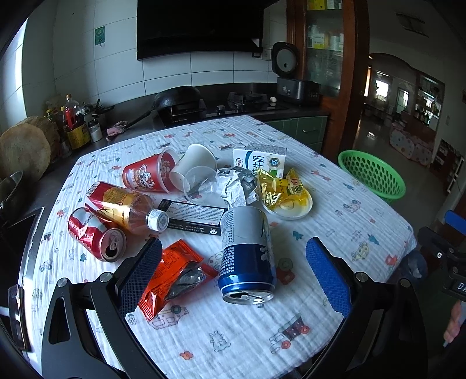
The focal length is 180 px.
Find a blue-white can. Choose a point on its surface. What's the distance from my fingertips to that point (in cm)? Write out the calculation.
Where the fingertips would meet: pixel (234, 235), depth ≈ 13.1 cm
Blue-white can: pixel (247, 254), depth ≈ 17.6 cm
Ahead = object depth - fingertip depth = 17.6 - 13.1 = 4.5 cm
Right of the fingertips ≈ 1.4 cm
Down from the fingertips ≈ 3.2 cm
Straight-line distance = sqrt(ahead^2 + right^2 + down^2) = sqrt(4.5^2 + 1.4^2 + 3.2^2) = 5.7 cm
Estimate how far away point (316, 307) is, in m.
0.174
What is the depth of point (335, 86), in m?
1.048
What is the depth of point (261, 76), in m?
1.281
